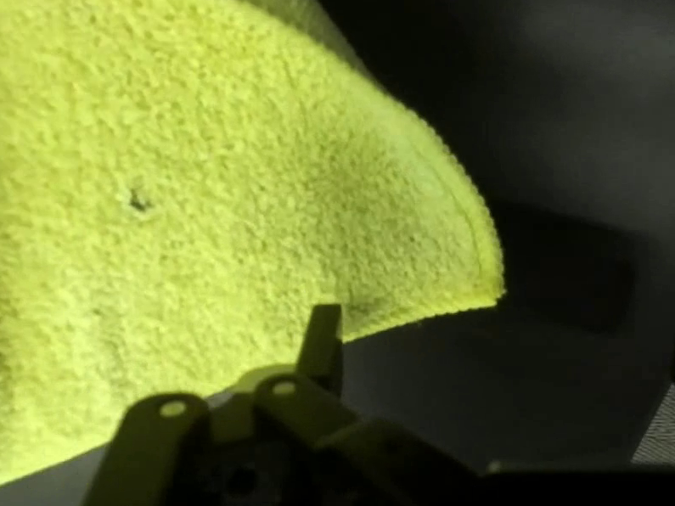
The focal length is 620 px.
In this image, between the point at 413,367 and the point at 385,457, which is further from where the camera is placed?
the point at 413,367

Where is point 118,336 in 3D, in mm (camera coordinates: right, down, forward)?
(-55, 21, 165)

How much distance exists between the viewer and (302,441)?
101 mm

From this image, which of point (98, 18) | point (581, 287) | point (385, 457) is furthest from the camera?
point (581, 287)

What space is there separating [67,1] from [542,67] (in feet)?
0.346

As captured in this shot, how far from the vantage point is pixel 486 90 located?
0.472 feet

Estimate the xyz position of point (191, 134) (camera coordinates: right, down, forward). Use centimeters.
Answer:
(-3.3, -2.7, 14.6)

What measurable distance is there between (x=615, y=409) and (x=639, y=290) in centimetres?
3.8

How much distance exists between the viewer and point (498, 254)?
0.151 metres

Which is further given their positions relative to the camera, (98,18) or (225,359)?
(225,359)

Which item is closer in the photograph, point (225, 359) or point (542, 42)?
point (542, 42)

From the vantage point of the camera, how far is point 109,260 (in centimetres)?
15.8

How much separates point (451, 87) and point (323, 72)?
0.099 feet

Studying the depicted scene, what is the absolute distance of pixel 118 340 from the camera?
16.5cm

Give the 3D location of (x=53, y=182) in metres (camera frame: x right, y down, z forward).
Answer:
(-0.065, -0.017, 0.151)

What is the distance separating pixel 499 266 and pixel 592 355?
43 millimetres

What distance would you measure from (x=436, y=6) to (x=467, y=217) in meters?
0.049

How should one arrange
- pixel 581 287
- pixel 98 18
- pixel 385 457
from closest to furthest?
1. pixel 385 457
2. pixel 98 18
3. pixel 581 287

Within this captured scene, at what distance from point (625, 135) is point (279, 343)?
3.99 inches

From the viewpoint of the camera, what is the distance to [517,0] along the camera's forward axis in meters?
0.137

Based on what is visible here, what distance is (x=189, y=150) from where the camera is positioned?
0.484 feet

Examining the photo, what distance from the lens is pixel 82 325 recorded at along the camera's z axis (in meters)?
0.163

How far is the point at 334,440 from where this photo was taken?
0.308ft
